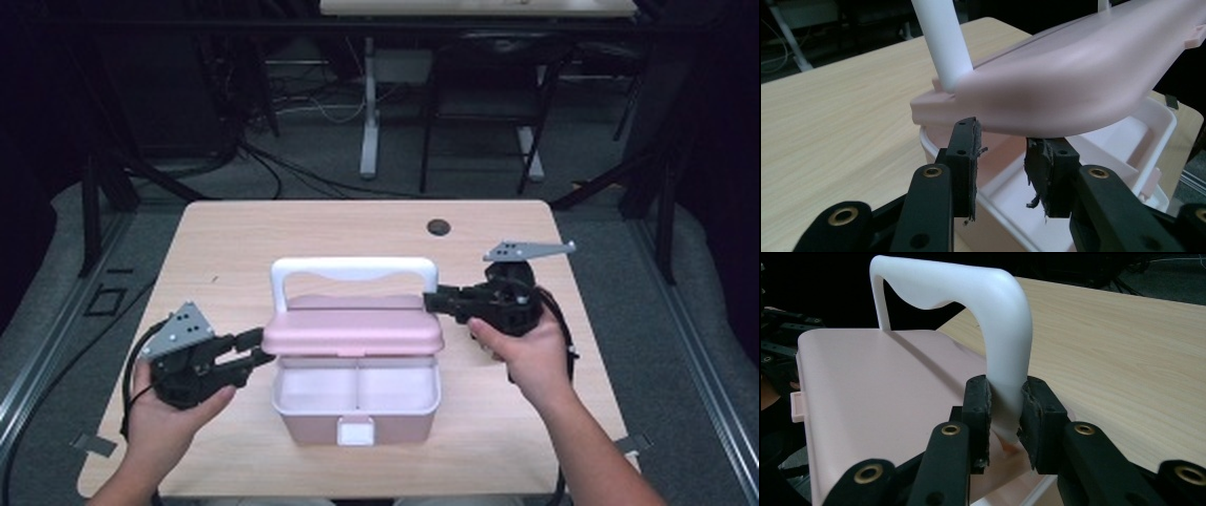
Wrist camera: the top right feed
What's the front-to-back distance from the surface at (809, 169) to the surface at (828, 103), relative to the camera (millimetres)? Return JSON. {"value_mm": 88}
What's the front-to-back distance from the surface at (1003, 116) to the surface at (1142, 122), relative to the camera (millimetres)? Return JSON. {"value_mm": 159}
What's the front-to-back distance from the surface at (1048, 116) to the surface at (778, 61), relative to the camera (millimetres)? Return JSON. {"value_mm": 1361}
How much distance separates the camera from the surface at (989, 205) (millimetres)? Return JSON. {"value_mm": 151}
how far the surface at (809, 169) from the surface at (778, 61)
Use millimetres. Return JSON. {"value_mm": 1649}
